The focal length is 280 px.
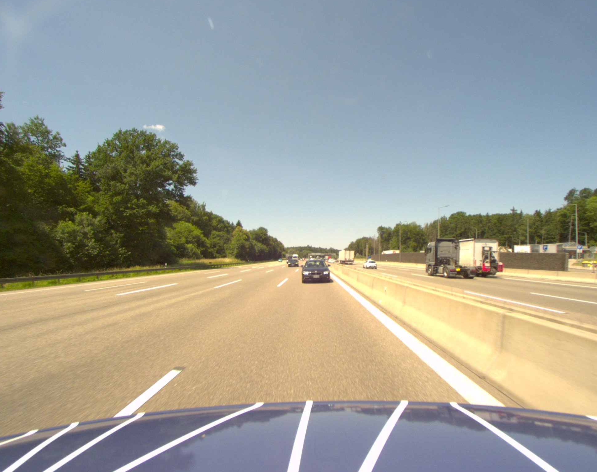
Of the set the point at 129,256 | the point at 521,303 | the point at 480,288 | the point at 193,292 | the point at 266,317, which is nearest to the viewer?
the point at 266,317

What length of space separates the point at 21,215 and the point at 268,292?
32.1m

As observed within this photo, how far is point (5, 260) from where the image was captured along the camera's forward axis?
3034cm

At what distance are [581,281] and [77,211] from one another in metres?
59.5

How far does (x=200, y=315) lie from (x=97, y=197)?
184 ft

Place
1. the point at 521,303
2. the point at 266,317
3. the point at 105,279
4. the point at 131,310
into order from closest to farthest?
the point at 266,317
the point at 131,310
the point at 521,303
the point at 105,279

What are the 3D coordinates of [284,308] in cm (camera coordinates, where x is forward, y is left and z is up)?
(923, 46, -243)

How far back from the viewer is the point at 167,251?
211 ft

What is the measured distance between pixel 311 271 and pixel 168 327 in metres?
13.3

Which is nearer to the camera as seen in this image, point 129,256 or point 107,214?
point 107,214

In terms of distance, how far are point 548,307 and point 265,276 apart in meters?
19.9

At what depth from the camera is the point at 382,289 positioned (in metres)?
8.80

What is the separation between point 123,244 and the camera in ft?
155

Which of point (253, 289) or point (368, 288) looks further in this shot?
point (253, 289)

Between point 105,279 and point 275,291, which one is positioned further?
point 105,279

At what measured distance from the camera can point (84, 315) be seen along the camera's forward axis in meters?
9.35

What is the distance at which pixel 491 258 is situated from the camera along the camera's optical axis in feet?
85.1

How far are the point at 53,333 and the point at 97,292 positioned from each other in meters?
10.9

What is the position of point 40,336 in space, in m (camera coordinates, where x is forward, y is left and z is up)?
(6.64, 6.03, -2.38)

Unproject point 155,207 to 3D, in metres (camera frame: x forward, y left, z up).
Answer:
(46.22, 22.65, 4.30)

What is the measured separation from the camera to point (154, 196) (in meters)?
46.5

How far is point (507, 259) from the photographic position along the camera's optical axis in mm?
24678

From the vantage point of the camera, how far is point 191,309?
9.55 m
